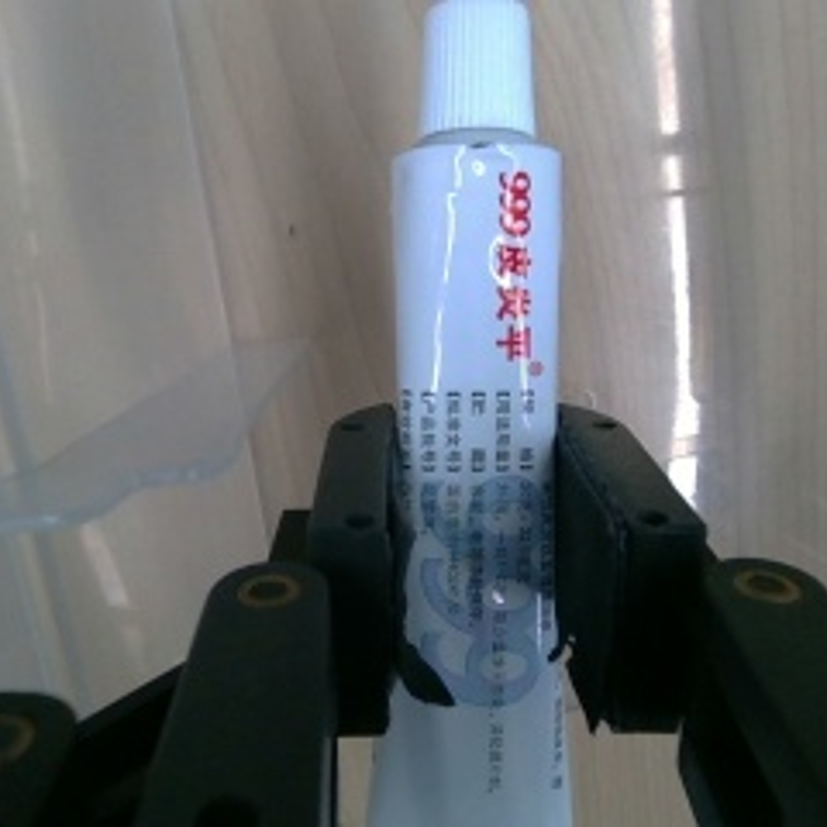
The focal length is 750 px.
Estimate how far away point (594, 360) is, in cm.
15.3
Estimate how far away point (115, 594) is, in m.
0.16
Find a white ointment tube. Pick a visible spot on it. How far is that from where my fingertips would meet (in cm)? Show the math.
Where the fingertips would meet: pixel (467, 457), depth ≈ 11.2 cm
White ointment tube: pixel (473, 363), depth ≈ 9.1 cm
Forward = object depth − fingertip depth = 9.1 − 11.2 = -2.1 cm
Right of the fingertips ≈ -0.1 cm
Down from the fingertips ≈ -1.3 cm
Distance = √(forward² + right² + down²) = √((-2.1)² + (-0.1)² + (-1.3)²) = 2.5 cm
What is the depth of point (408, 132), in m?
0.14
